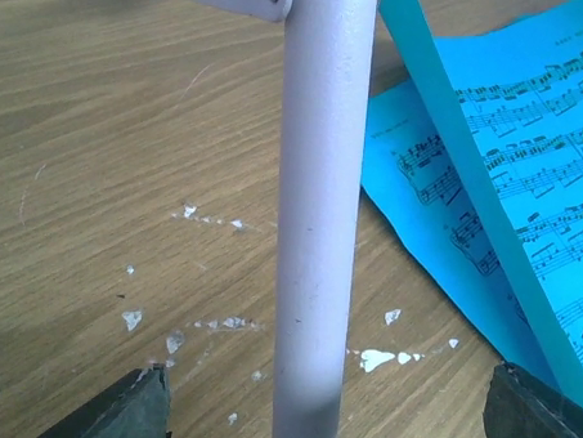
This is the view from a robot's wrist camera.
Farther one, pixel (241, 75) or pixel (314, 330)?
pixel (241, 75)
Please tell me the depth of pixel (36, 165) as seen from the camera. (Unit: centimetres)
18.1
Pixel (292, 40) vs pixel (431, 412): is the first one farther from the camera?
No.
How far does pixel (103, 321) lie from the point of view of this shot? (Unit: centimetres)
16.1
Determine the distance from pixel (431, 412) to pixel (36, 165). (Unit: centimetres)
16.3
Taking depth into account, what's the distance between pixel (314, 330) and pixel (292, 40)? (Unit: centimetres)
4.2
